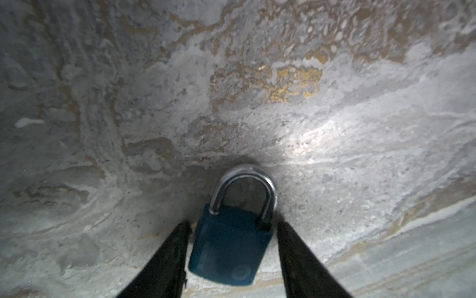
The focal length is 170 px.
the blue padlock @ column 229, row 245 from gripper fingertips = 1.3 cm
